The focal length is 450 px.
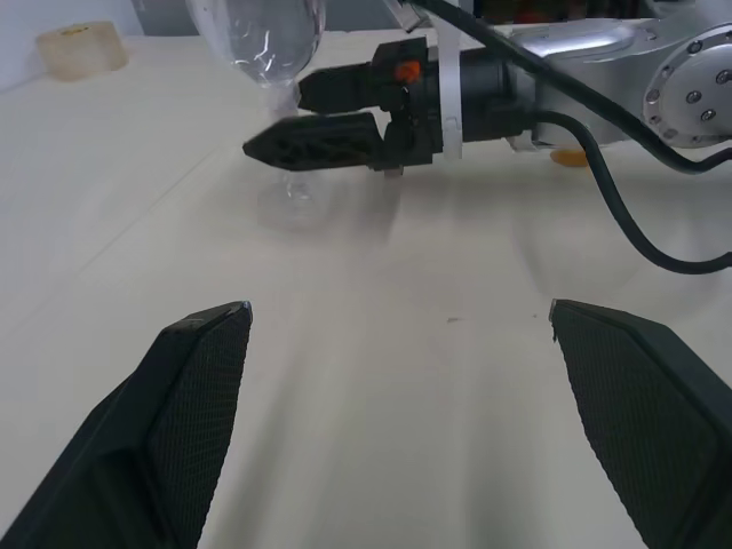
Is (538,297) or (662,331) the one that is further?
(538,297)

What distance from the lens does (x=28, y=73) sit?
62.4cm

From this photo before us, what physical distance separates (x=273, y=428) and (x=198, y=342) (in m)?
0.13

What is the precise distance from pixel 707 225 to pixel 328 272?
0.719 ft

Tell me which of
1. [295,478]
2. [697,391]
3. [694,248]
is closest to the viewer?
[697,391]

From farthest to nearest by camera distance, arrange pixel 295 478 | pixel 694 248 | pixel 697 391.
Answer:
pixel 694 248, pixel 295 478, pixel 697 391

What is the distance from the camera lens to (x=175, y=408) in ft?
0.21

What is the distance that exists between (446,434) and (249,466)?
80 mm

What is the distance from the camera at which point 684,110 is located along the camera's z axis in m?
0.21

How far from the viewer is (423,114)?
0.23 m

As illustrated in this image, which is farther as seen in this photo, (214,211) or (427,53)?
(214,211)

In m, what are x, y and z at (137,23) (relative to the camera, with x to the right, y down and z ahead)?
(-0.394, -0.438, 0.768)

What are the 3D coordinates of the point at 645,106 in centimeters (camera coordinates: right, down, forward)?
(13.5, -8.2, 21.5)

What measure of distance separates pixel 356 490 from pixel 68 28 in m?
0.76

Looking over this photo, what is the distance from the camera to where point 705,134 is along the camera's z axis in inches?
8.57

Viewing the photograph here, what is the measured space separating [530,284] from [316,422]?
132 millimetres

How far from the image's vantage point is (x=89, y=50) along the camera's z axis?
601 millimetres

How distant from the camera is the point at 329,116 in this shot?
23.3 cm

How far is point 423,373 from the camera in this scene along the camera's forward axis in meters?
0.20

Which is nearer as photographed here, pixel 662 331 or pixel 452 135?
pixel 662 331

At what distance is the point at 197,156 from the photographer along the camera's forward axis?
1.268ft

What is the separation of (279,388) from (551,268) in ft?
0.51

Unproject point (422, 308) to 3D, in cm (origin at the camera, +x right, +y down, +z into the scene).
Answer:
(2.9, 1.6, 23.3)
